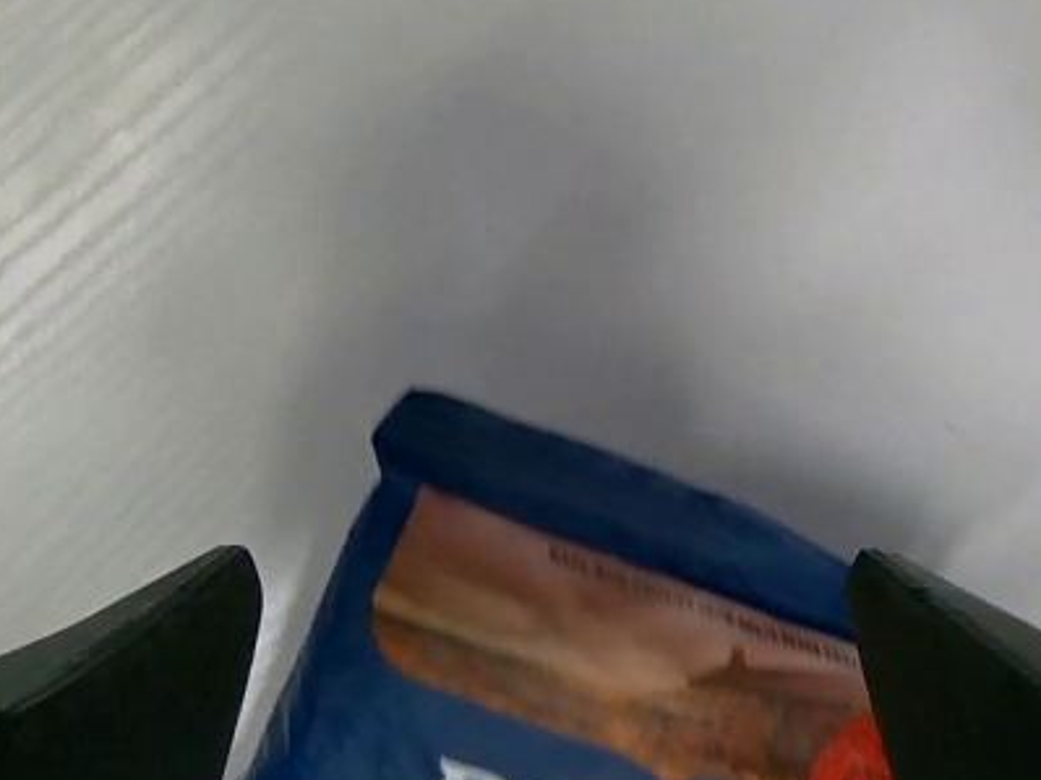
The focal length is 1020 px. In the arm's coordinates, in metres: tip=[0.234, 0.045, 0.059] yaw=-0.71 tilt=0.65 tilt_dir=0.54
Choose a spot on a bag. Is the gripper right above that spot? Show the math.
Bag: at (572, 752)
Spot straight below the gripper: (533, 539)
Offset right in the image: about 0.007 m
Offset up in the image: about -0.040 m
Image right, in the arm's axes = (cos(yaw), sin(yaw)) = (cos(-0.71), sin(-0.71)) = (0.758, -0.652)
Image up, in the arm's axes = (-sin(yaw), cos(yaw)) = (0.652, 0.758)
Move = offset right * image right + offset up * image up = 0.007 * (0.758, -0.652) + (-0.040) * (0.652, 0.758) = (-0.021, -0.035) m
New position = tip + move = (0.234, 0.045) + (-0.021, -0.035) = (0.213, 0.010) m
Distance to move = sqrt((-0.021)^2 + (-0.035)^2) = 0.041 m
Lined up (within 0.02 m)? 0.041 >= 0.02, so no
